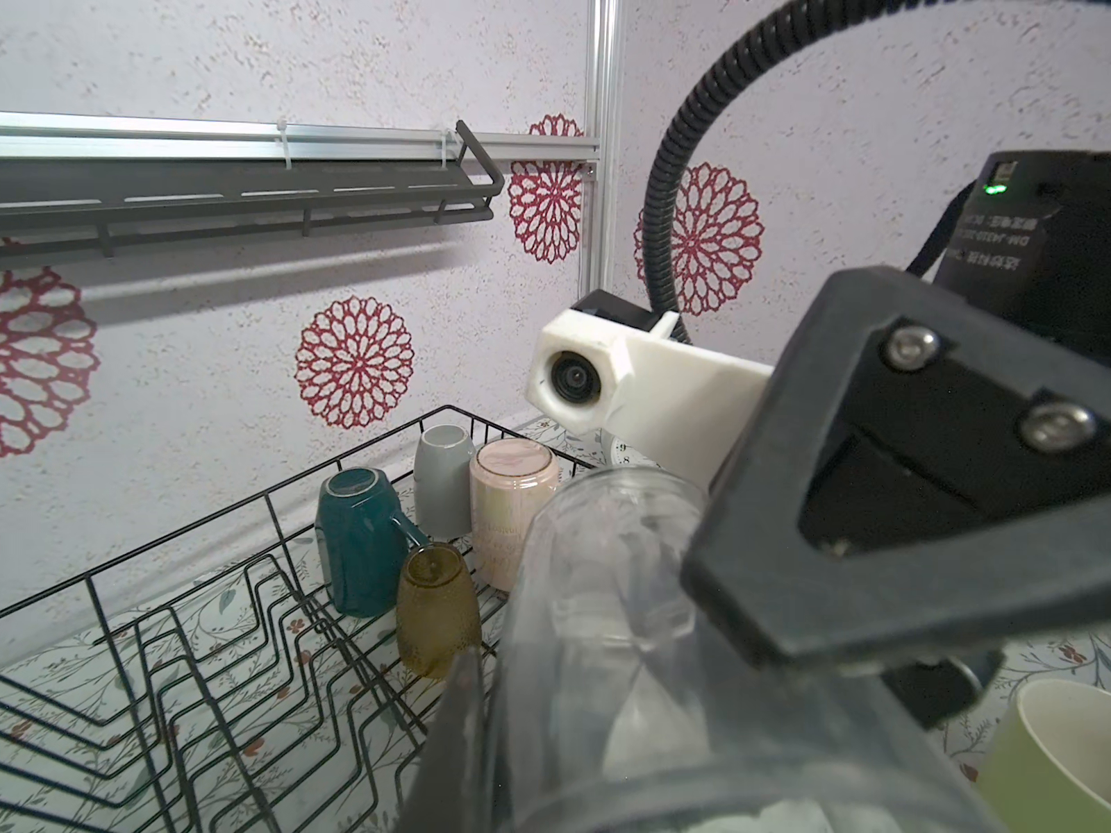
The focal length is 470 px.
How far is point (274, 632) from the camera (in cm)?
44.0
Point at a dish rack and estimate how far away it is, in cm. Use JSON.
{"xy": [230, 707], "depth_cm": 37.8}
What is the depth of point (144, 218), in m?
0.346
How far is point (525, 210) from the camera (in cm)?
72.3
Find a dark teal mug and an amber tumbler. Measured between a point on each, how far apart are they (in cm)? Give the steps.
Dark teal mug: pixel (369, 533), depth ≈ 39.5 cm
Amber tumbler: pixel (438, 602), depth ≈ 35.6 cm
Offset across the image ≈ 7.6 cm
Depth offset = 39.5 − 35.6 = 3.9 cm
Distance = √(offset across the image² + depth offset²) = √(7.6² + 3.9²) = 8.5 cm
